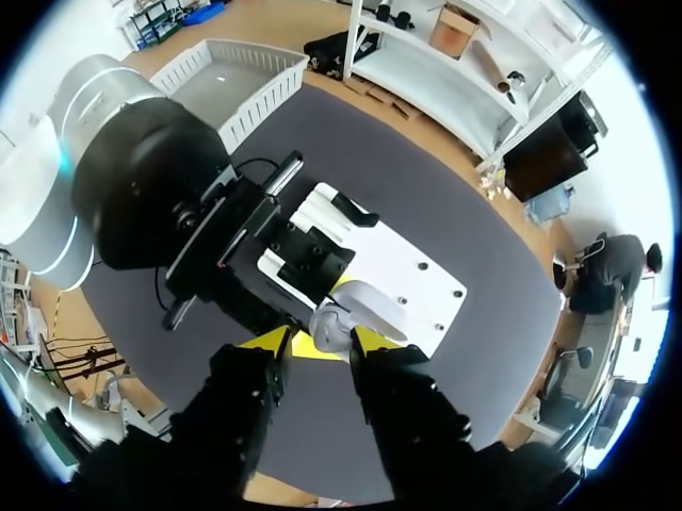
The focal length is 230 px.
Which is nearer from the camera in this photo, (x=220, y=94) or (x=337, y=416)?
(x=337, y=416)

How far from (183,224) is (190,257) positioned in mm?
37

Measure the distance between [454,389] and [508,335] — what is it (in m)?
0.157

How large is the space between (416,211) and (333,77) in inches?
58.56

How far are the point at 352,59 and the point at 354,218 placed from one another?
142.5 cm

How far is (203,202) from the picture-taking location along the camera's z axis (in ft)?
0.316

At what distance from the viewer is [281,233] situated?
12.4 centimetres

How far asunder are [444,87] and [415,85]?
0.889ft

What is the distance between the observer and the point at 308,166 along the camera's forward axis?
339 millimetres

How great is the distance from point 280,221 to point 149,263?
0.243ft

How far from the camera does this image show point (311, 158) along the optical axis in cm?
34.2

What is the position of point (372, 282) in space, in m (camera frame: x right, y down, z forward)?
(0.063, 0.048, 0.310)

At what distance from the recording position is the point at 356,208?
309mm

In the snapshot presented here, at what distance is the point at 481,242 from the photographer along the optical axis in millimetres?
339

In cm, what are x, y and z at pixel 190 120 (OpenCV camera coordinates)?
(-4.4, -4.1, 5.4)

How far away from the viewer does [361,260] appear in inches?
12.37

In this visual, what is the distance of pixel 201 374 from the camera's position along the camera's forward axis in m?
0.272

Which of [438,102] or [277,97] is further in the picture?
[438,102]

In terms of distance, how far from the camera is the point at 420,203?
34.1 centimetres

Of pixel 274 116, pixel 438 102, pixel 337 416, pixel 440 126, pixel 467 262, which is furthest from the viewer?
pixel 440 126

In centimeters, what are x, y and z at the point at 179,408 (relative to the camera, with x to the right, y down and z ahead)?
(-26.0, 28.1, 25.3)

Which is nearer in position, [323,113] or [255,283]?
[255,283]

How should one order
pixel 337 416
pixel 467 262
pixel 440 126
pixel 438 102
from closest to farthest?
pixel 337 416 → pixel 467 262 → pixel 438 102 → pixel 440 126
